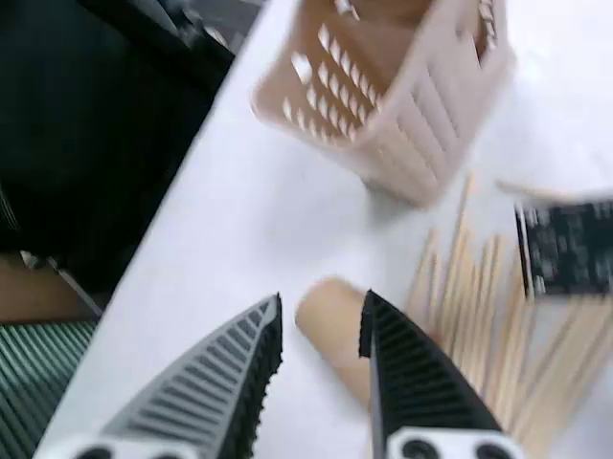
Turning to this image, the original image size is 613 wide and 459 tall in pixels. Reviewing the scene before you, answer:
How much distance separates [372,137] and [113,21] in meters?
0.511

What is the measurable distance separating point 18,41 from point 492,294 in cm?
55.5

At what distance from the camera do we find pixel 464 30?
23.4 centimetres

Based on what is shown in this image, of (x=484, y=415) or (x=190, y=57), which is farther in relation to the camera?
(x=190, y=57)

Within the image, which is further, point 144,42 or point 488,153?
point 144,42

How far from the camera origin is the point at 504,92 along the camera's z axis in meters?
0.320

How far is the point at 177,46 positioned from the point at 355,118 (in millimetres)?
461

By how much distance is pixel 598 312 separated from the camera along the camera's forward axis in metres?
0.272

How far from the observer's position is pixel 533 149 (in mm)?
305

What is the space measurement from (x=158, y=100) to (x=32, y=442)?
0.697 meters

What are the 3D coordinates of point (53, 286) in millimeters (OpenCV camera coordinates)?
(-713, 156, 1220)

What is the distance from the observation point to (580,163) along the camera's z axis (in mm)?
290

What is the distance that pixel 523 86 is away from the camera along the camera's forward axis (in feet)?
1.032

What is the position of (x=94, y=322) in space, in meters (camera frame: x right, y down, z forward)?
(-0.586, 0.253, 1.197)

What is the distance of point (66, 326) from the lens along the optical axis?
3.722ft

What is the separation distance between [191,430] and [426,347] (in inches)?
2.26

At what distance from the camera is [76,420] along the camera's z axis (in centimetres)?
48.8

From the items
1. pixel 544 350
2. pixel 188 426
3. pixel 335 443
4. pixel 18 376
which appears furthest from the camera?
pixel 18 376

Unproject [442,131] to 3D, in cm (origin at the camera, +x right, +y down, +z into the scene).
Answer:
(8.9, -6.6, 28.5)

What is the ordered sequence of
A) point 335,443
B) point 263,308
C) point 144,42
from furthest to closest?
point 144,42 → point 335,443 → point 263,308

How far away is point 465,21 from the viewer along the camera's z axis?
0.755ft

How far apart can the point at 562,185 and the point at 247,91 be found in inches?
11.76

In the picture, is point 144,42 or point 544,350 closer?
point 544,350
